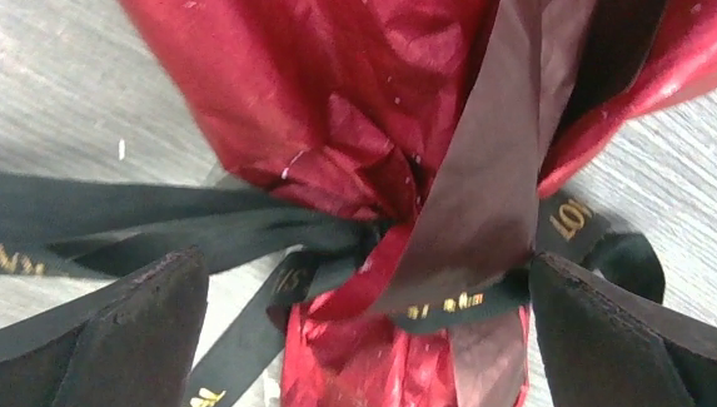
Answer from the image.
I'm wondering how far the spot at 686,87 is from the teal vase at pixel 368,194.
not visible
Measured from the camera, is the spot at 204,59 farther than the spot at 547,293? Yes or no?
yes
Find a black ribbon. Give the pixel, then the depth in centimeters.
31,224, 18.5 cm
